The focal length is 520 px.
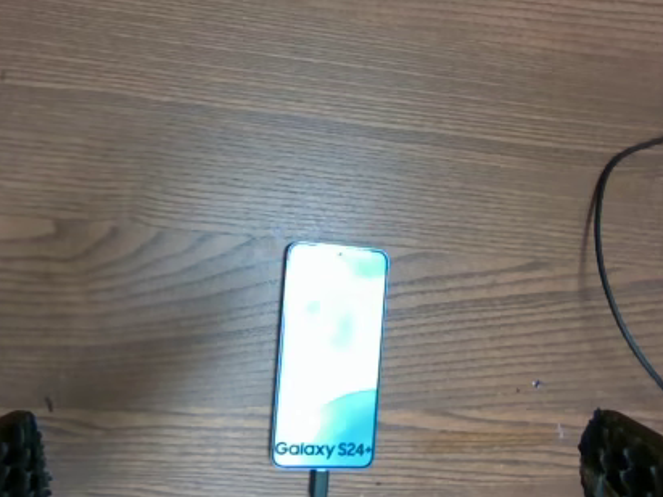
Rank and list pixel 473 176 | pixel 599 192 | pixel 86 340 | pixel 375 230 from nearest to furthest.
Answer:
pixel 86 340
pixel 375 230
pixel 473 176
pixel 599 192

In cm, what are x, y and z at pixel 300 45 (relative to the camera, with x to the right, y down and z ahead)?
(-2.4, -15.0, 38.8)

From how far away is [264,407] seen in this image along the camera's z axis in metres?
0.365

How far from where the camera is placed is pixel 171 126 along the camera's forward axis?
0.358 metres

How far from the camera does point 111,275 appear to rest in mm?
341

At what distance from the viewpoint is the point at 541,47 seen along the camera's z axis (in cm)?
44.7

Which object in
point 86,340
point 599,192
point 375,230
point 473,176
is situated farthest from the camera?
point 599,192

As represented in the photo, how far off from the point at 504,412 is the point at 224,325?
231mm

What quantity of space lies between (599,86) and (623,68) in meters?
0.031

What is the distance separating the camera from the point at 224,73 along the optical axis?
0.371m

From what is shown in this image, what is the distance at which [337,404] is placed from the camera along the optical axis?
371mm

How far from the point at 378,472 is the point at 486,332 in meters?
0.135

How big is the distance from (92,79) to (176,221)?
0.364 ft

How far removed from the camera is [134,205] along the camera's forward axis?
34.8 cm

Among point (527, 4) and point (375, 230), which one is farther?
point (527, 4)

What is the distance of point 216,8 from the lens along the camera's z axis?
1.221ft

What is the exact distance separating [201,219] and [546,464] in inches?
13.06

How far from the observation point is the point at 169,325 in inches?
13.78

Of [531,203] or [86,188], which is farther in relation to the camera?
[531,203]

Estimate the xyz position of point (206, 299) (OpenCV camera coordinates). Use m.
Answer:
(-0.087, 0.036, 0.358)

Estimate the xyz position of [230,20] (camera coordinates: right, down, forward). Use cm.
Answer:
(-7.3, -16.5, 37.5)

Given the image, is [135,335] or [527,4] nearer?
[135,335]

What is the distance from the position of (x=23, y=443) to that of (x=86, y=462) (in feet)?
0.975
